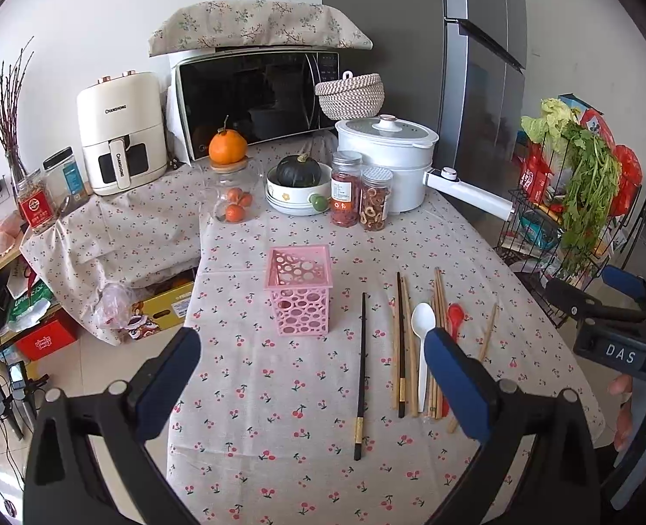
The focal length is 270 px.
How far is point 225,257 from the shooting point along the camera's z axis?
46.4cm

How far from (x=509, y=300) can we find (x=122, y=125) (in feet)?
2.832

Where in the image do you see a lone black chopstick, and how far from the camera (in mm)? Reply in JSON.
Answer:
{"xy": [361, 377], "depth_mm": 300}

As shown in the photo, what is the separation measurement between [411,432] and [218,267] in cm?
39.1

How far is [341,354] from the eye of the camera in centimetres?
32.9

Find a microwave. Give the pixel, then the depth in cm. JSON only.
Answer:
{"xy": [253, 98], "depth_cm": 54.4}

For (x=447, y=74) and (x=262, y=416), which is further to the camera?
(x=447, y=74)

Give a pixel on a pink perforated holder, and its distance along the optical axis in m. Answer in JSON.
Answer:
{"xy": [300, 296], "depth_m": 0.302}

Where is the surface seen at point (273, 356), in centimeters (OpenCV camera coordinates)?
(-6.3, 12.2, 32.6)

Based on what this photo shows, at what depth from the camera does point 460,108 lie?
0.563m

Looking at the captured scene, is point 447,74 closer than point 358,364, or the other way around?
point 358,364

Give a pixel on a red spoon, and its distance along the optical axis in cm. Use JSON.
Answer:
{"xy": [455, 315], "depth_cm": 36.0}

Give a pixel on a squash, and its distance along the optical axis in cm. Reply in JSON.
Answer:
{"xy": [299, 183], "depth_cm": 53.4}

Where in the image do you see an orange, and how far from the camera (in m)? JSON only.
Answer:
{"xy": [234, 213], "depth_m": 0.534}

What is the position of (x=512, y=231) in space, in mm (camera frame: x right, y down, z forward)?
(520, -80, 590)

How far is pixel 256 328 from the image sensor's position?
0.358 m

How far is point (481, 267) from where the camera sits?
0.449 meters

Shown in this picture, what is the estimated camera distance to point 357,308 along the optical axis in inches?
15.26

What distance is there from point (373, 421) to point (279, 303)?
0.581 feet

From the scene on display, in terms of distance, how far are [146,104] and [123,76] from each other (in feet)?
0.393

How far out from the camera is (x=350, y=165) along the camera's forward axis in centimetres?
45.7

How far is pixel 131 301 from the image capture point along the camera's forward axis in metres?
0.532

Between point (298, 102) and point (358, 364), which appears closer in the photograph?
point (358, 364)
